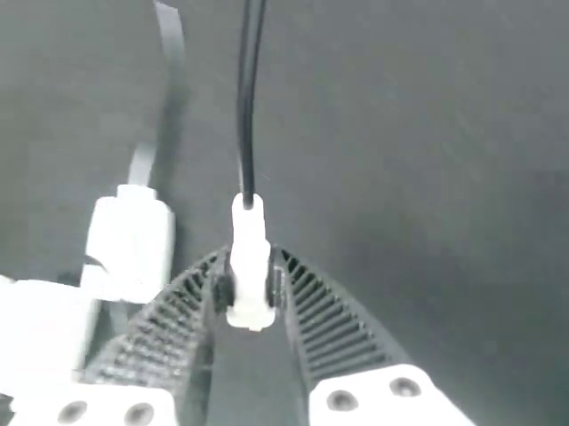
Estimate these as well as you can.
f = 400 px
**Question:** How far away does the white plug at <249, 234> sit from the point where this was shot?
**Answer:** roughly 12.3 cm

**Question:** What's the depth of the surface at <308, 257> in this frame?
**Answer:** roughly 20.1 cm

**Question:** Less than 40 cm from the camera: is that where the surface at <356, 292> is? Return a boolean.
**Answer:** true

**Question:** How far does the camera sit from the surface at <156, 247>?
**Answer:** roughly 19.2 cm

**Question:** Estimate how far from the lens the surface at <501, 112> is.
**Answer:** roughly 22.2 cm

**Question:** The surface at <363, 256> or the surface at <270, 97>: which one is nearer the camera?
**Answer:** the surface at <363, 256>

